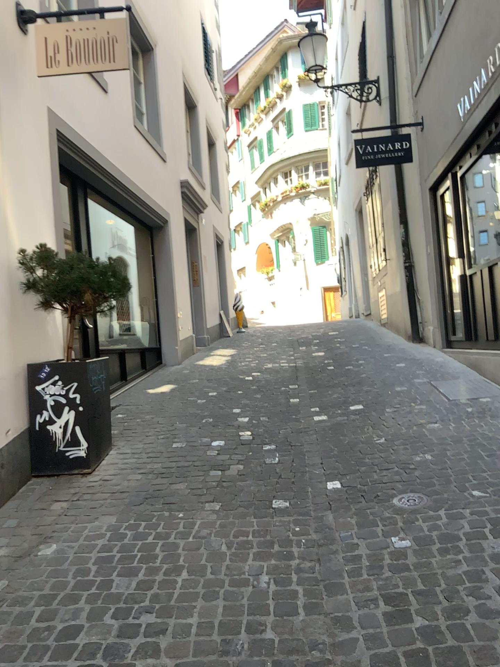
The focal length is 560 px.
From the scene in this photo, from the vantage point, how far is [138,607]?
2.18m

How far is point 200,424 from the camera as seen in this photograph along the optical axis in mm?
4738

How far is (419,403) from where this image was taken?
4.73 meters

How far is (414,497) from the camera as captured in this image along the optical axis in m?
2.93

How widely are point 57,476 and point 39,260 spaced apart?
4.72 ft

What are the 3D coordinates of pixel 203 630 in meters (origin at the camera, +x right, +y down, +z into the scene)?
(-0.17, 1.07, 2.01)

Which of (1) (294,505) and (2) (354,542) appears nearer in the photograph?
(2) (354,542)

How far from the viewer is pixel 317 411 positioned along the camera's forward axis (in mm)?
4867

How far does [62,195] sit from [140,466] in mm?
2550

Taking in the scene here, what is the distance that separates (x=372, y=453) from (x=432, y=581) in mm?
1526

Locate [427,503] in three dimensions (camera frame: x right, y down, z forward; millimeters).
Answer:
(899, 874, 2855)

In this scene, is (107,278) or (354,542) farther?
(107,278)

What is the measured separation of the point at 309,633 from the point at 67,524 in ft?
5.11

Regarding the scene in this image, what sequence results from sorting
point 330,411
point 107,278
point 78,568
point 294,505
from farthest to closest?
point 330,411 > point 107,278 > point 294,505 > point 78,568

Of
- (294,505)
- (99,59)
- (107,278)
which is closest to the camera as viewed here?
(294,505)

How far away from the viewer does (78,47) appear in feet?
13.8

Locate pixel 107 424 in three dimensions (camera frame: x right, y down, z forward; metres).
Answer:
(-1.05, 0.68, 4.09)

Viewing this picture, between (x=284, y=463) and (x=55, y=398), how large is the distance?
1587 millimetres

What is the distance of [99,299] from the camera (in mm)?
3949

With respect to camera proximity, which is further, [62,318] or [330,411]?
[330,411]

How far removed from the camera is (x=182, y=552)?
2.58 meters

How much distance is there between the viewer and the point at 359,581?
225 cm

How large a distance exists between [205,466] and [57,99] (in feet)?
10.8
